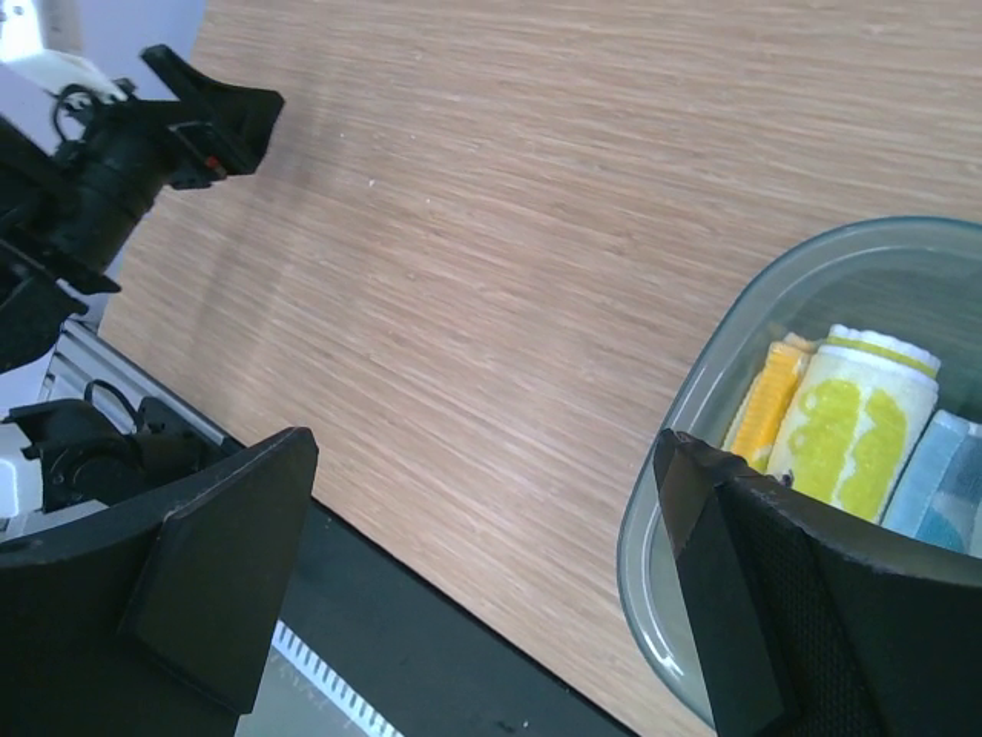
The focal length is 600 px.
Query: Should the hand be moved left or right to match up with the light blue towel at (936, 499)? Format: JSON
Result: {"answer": "right"}
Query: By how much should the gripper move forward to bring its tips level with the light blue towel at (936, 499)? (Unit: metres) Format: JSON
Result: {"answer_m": 0.05}
